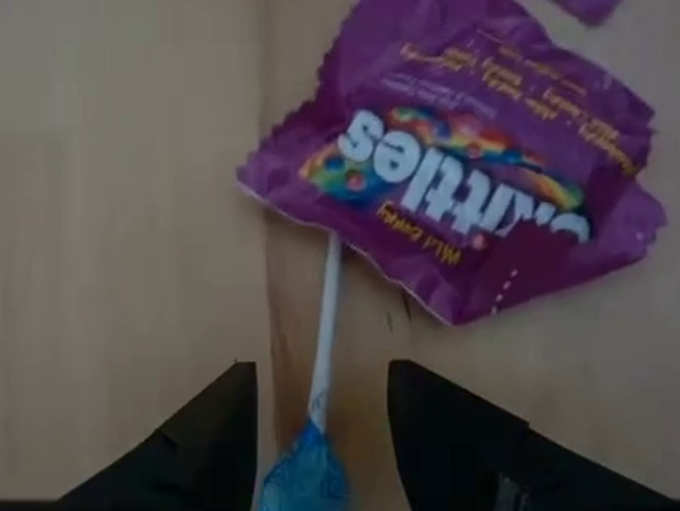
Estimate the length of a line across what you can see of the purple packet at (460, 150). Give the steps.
True size ≈ 7.9 cm
Edge pixels: (324, 56), (624, 264)
Apparent size = √((624 − 324)² + (264 − 56)²) = 365 px
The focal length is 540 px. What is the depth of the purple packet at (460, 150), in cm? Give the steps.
Distance = focal length × true size ÷ apparent size = 540 × 7.9 ÷ 365 = 11.7 cm
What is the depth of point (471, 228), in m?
0.113
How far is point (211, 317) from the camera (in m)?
0.123
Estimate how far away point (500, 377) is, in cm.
12.0
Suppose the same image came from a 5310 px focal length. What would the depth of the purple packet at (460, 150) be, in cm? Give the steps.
Distance = focal length × true size ÷ apparent size = 5310 × 7.9 ÷ 365 = 114.9 cm
